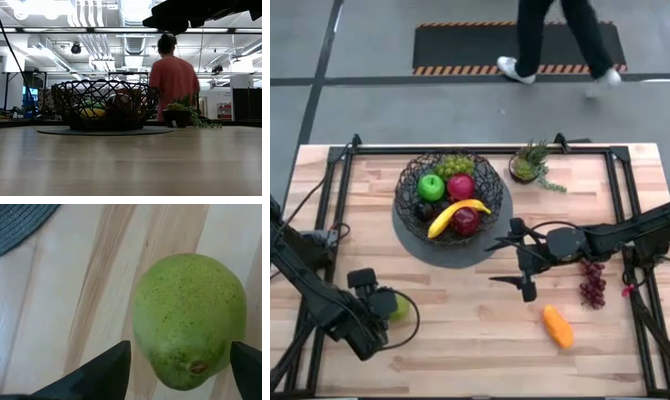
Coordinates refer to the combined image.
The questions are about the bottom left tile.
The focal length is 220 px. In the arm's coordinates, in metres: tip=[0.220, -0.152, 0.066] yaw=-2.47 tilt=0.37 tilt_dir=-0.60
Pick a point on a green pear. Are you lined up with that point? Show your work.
Green pear: pixel (189, 320)
Where the gripper would land: (181, 350)
Gap right in the picture ≈ 0.003 m
Gap up in the picture ≈ 0.015 m
Picture right, in the arm's axes = (cos(yaw), sin(yaw)) = (cos(-2.47), sin(-2.47)) = (-0.783, -0.622)
Picture up, in the arm's axes = (-sin(yaw), cos(yaw)) = (0.622, -0.783)
Move = gap right · picture right + gap up · picture up = 0.003 · (-0.783, -0.622) + 0.015 · (0.622, -0.783) = (0.007, -0.014) m
Target = tip + move = (0.220, -0.152) + (0.007, -0.014) = (0.227, -0.166) m
Distance to move = √(0.007² + (-0.014)²) = 0.016 m
Lined up (within 0.02 m)? 0.016 < 0.02, so yes
